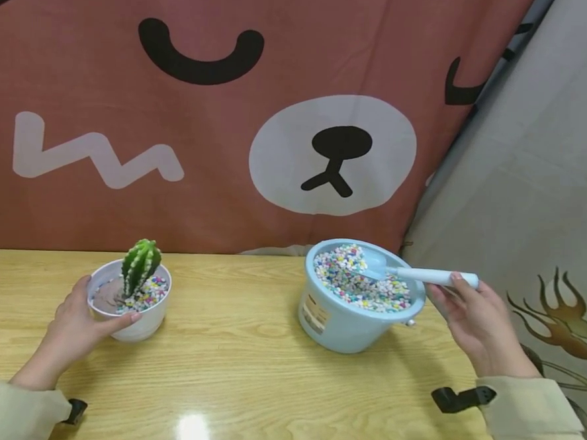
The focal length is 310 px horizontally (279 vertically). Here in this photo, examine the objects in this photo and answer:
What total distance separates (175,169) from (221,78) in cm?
19.3

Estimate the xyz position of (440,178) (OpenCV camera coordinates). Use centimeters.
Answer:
(32.5, -10.3, 77.4)

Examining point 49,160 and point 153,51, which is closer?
point 153,51

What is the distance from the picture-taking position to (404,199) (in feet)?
2.463

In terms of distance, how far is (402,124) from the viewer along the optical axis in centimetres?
60.8

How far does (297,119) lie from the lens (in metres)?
0.561

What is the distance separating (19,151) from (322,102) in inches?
20.63

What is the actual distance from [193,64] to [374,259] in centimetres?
44.0

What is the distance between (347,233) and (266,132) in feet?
1.103

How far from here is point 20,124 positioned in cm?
43.9

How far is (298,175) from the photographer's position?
2.101 ft

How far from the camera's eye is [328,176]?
649 mm

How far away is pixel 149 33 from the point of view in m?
0.408

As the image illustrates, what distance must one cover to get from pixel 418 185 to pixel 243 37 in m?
0.510

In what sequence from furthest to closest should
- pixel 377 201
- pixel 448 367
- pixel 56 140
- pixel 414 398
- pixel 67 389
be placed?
pixel 377 201 → pixel 448 367 → pixel 414 398 → pixel 56 140 → pixel 67 389

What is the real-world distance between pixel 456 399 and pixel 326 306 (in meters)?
0.194

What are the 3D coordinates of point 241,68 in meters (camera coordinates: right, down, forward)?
(-0.081, -0.262, 0.484)

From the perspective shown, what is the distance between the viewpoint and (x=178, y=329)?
1.736 ft

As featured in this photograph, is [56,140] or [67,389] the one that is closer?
[67,389]

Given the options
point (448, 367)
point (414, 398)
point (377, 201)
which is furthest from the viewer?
point (377, 201)

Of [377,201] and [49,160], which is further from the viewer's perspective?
[377,201]

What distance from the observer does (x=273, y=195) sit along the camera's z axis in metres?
0.655

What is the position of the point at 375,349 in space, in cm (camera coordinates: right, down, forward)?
(14.7, 26.4, 60.4)
